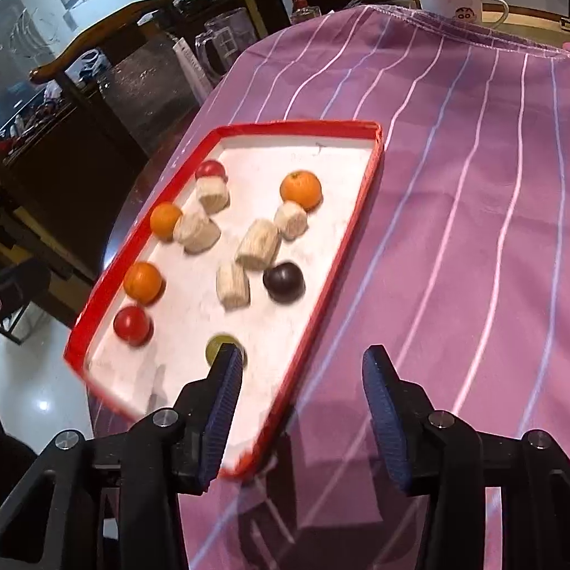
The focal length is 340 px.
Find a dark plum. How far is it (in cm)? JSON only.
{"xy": [283, 282], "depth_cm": 22.8}
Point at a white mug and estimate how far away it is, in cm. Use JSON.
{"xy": [458, 4], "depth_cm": 33.2}
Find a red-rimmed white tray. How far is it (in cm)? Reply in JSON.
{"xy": [350, 225], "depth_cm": 22.7}
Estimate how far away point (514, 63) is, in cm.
34.1
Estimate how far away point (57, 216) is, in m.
0.99
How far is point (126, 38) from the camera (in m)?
0.58
